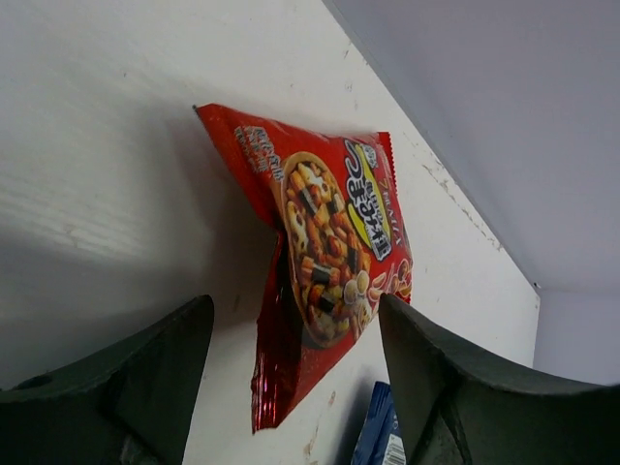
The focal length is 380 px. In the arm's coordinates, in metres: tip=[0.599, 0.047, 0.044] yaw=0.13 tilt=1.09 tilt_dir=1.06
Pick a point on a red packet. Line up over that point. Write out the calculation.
Red packet: at (329, 243)
Where the gripper would land: (295, 298)
Gap right in the image ≈ 0.007 m
Gap up in the image ≈ 0.022 m
Image right, in the arm's axes = (cos(yaw), sin(yaw)) = (cos(0.13), sin(0.13)) = (0.992, 0.130)
Image up, in the arm's axes = (-sin(yaw), cos(yaw)) = (-0.130, 0.992)
Move = gap right · image right + gap up · image up = 0.007 · (0.992, 0.130) + 0.022 · (-0.130, 0.992) = (0.004, 0.023) m
New position = tip + move = (0.599, 0.047) + (0.004, 0.023) = (0.603, 0.070) m
Distance to move = √(0.004² + 0.023²) = 0.023 m
Lined up before moving (within 0.02 m)? 0.023 ≥ 0.02, so no
